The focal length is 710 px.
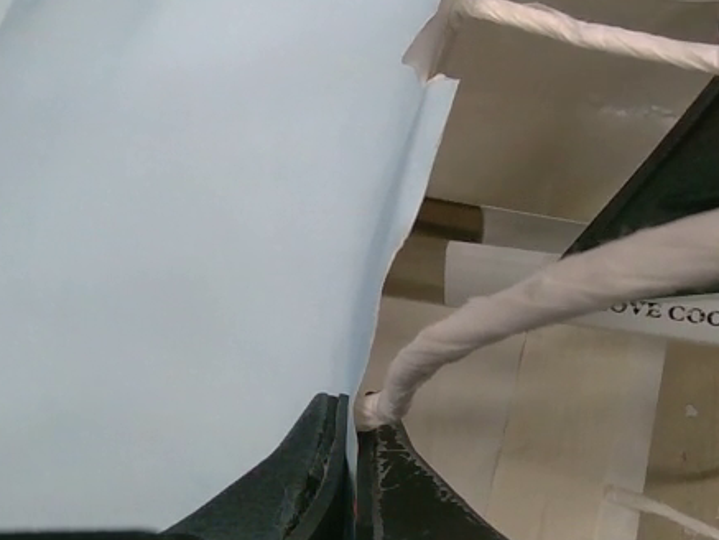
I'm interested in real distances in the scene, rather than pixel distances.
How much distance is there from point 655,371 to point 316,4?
215 mm

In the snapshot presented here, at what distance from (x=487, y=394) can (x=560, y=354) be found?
0.116 ft

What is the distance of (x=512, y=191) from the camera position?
0.910ft

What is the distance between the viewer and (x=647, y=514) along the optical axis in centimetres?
30.0

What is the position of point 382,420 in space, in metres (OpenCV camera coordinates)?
(0.004, 0.026, 0.120)

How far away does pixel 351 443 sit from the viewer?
111 millimetres

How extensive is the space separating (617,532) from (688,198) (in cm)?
17.8

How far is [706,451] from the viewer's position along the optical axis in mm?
304

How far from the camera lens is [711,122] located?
0.17 meters

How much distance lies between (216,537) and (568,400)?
0.24 m

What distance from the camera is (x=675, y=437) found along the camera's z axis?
306 millimetres

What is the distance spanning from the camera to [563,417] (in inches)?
11.59

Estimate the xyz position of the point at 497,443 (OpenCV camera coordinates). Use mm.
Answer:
(58, 73, 294)

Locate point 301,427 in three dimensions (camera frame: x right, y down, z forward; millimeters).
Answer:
(-9, 26, 118)

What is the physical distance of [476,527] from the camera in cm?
7.8

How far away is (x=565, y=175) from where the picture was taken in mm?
277
